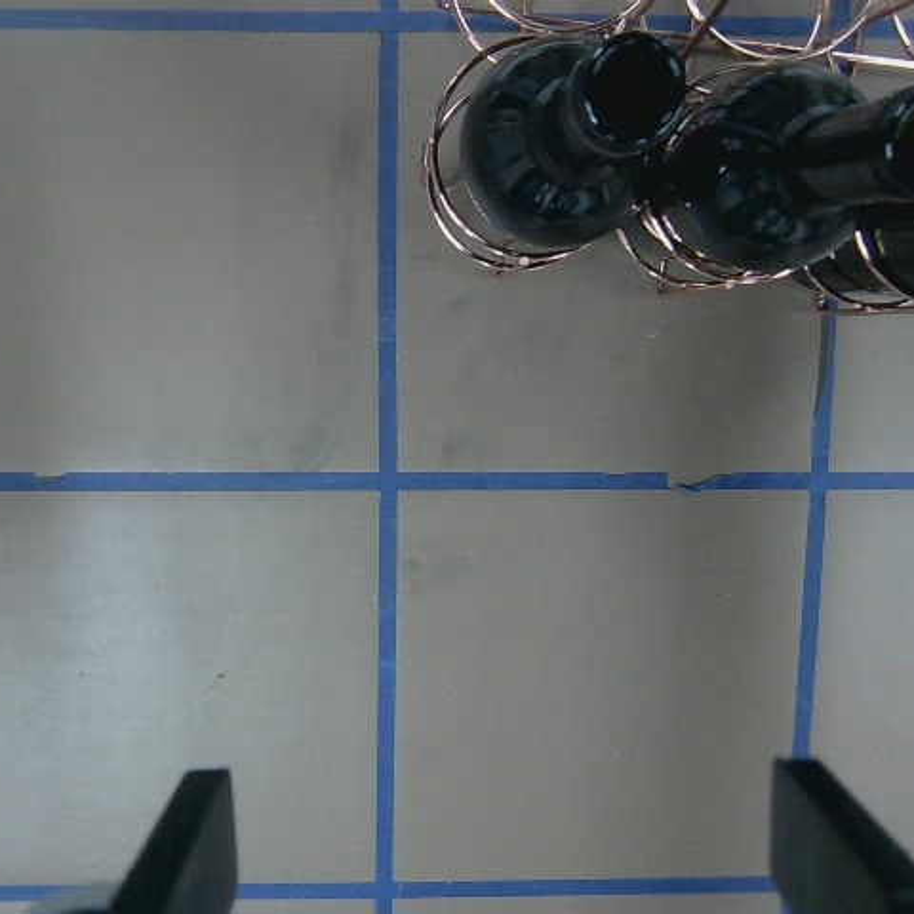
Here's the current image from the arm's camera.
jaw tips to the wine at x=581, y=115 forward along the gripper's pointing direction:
2.7 in
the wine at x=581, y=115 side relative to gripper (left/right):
right
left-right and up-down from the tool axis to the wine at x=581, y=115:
right: 1.0 in, up: 5.4 in
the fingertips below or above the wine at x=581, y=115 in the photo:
below
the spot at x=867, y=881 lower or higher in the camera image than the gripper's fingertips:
lower
